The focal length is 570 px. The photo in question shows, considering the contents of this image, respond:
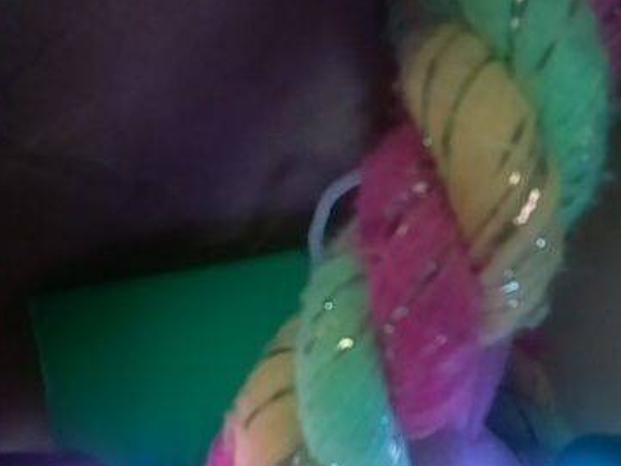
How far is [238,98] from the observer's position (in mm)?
90

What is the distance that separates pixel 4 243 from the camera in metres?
0.09

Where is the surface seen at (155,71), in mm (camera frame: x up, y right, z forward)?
(25, -24, 89)

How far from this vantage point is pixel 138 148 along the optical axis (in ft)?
0.29

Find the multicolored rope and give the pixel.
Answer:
(422, 265)

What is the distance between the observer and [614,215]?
0.306ft

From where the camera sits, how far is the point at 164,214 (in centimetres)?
9.0

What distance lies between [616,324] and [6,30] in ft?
0.36

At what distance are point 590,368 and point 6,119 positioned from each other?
0.10 metres

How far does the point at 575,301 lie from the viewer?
0.302 feet

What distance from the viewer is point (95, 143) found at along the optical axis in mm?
89

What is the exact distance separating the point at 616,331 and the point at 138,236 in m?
0.08

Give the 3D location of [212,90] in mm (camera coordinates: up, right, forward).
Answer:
(22, -15, 89)

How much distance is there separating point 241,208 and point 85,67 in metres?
0.03

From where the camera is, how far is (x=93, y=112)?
8.9cm
